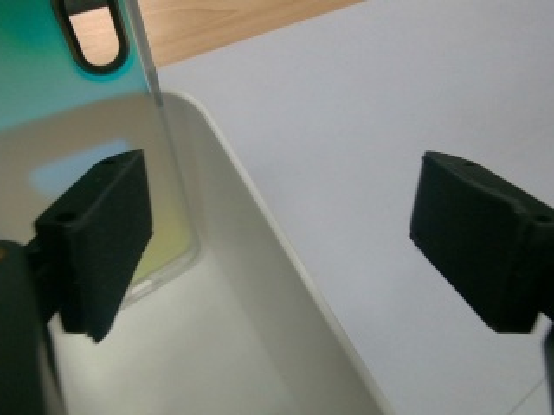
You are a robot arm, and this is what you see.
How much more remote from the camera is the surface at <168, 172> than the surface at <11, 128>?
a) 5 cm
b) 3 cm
a
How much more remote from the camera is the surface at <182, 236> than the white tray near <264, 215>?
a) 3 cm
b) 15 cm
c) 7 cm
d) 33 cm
c
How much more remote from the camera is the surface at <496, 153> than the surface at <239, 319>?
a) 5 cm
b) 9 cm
b
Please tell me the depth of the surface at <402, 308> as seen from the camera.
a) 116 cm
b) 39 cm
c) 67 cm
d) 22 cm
d
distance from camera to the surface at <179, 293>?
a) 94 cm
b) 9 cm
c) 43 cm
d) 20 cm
d
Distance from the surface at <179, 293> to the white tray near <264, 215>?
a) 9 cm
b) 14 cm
a
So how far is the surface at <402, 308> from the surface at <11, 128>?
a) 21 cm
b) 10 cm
a
